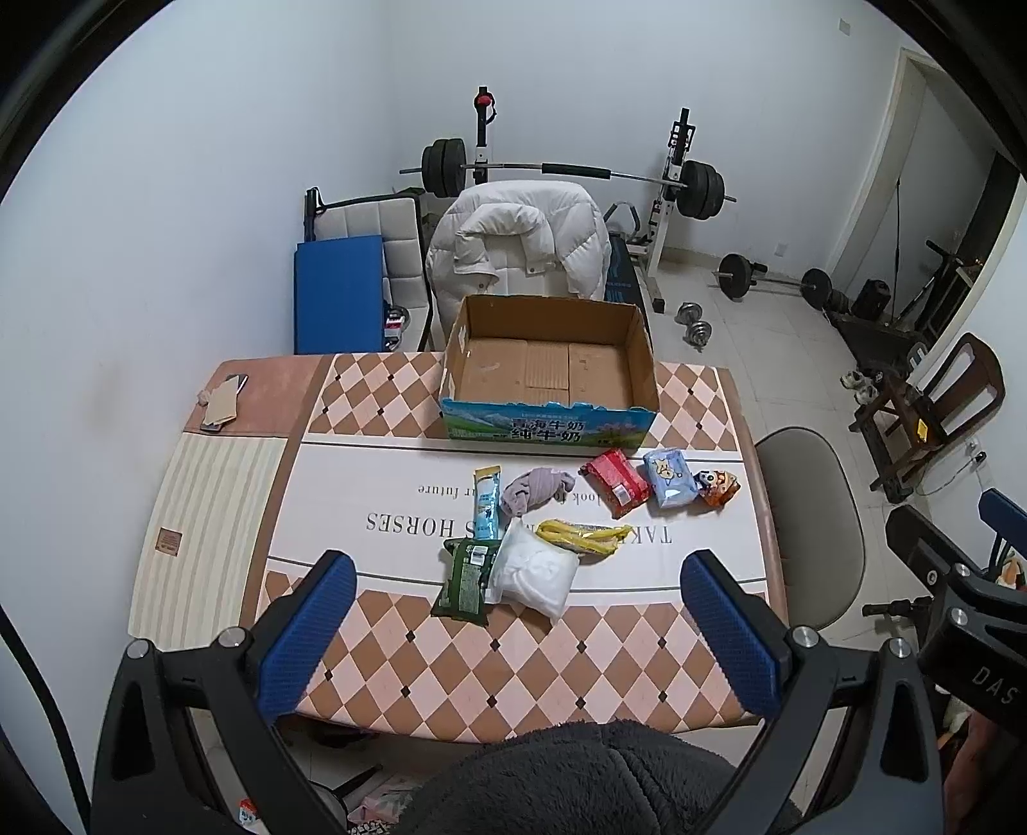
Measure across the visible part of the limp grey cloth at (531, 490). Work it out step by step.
Actual size ~ 11.8 cm
Endpoints: (500, 502), (572, 475)
Apparent size = sqrt((572 - 500)**2 + (502 - 475)**2) = 77 px
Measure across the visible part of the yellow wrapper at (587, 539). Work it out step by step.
Actual size ~ 12.4 cm
Endpoints: (536, 535), (623, 542)
Apparent size = sqrt((623 - 536)**2 + (542 - 535)**2) = 87 px
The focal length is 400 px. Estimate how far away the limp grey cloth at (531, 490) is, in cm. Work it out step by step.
Distance from the camera = focal length * actual size / apparent size = 400 * 11.8 / 77 = 61.3 cm
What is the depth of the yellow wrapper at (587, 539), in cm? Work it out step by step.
Distance from the camera = focal length * actual size / apparent size = 400 * 12.4 / 87 = 57.0 cm
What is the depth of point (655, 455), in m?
0.60
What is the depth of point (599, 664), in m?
0.44
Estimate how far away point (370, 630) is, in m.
0.46
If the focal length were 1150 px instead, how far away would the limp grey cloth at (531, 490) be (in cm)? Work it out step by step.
Distance from the camera = focal length * actual size / apparent size = 1150 * 11.8 / 77 = 176.2 cm
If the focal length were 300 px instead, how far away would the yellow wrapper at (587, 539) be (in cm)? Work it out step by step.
Distance from the camera = focal length * actual size / apparent size = 300 * 12.4 / 87 = 42.8 cm
